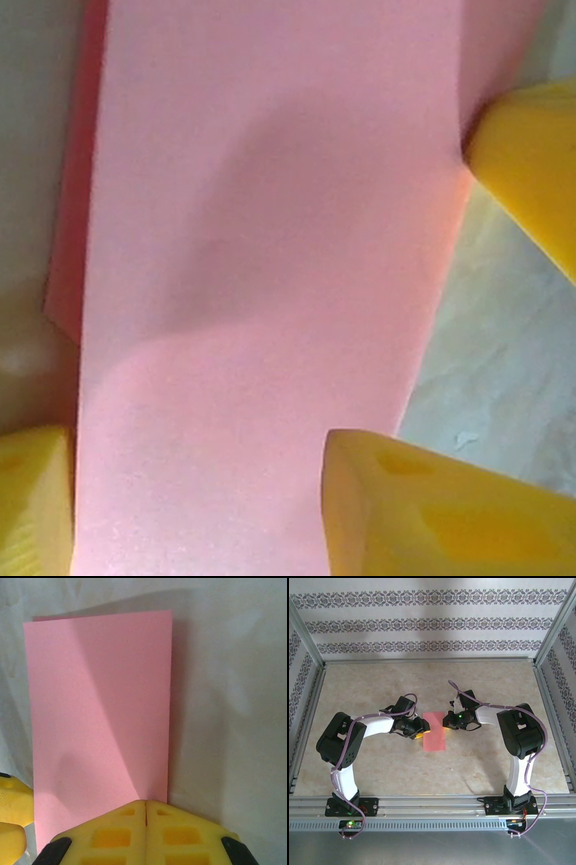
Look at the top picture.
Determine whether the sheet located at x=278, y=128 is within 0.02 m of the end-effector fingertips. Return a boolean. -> false
